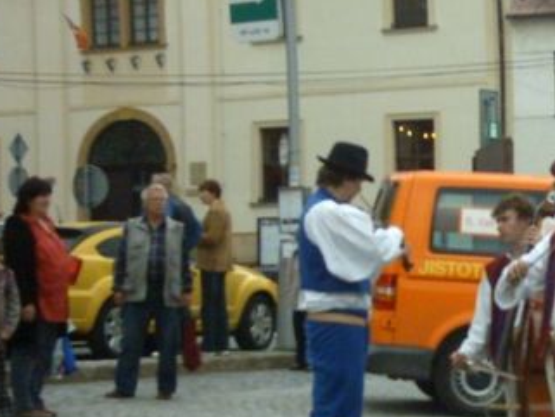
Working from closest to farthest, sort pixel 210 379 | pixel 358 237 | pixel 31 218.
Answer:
pixel 358 237
pixel 31 218
pixel 210 379

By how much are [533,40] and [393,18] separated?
3.58 m

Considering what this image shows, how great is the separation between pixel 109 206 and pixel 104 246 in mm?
27883

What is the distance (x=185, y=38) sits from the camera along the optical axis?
4830 cm

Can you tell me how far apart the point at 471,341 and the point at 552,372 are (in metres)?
0.71

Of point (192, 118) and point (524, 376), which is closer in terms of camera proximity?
point (524, 376)

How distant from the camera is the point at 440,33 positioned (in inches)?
1801

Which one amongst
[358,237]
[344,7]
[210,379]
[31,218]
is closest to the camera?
[358,237]

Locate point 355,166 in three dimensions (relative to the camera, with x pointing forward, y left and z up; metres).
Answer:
(9.23, -0.37, 0.20)

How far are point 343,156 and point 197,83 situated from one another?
3920cm

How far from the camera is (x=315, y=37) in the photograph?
4718cm

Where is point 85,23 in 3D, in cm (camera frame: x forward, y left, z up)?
(4979, 491, 474)

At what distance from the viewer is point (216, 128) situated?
159 feet

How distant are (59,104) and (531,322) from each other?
136 ft

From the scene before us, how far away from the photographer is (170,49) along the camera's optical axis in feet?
159

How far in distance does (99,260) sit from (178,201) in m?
5.15

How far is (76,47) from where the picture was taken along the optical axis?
49.8m

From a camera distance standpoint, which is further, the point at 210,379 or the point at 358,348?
the point at 210,379

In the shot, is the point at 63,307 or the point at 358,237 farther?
the point at 63,307

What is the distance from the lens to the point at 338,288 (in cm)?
903

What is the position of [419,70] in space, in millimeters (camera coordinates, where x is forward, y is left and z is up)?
(45977, -3395, 3317)

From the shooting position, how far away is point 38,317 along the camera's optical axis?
14.5 m

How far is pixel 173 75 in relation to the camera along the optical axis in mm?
48551
